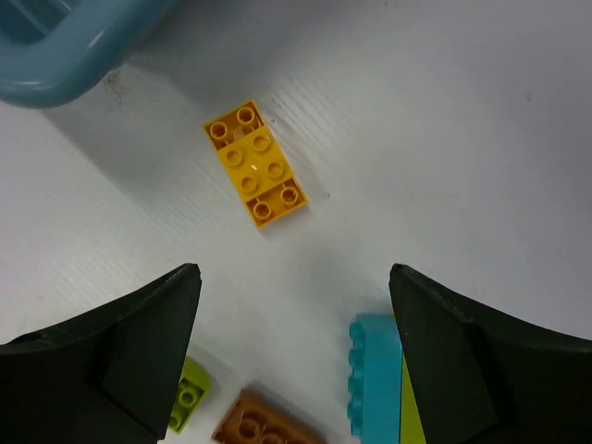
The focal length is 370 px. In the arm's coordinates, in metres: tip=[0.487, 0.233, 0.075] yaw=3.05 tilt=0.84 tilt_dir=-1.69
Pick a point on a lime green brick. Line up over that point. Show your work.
Lime green brick: at (194, 383)
Where the gripper would land: (292, 254)
Error right in the image ≈ -0.054 m
Error up in the image ≈ -0.068 m
Image right, in the arm's axes = (cos(yaw), sin(yaw)) = (cos(3.05), sin(3.05)) = (-0.996, 0.091)
Image up, in the arm's axes = (-sin(yaw), cos(yaw)) = (-0.091, -0.996)
Move = error right × image right + error up × image up = -0.054 × (-0.996, 0.091) + (-0.068) × (-0.091, -0.996) = (0.060, 0.063) m
Goal = tip + move = (0.487, 0.233) + (0.060, 0.063) = (0.547, 0.296) m
Length of the move = √(0.060² + 0.063²) = 0.087 m
Lined up before moving (within 0.02 m)? 0.087 ≥ 0.02, so no
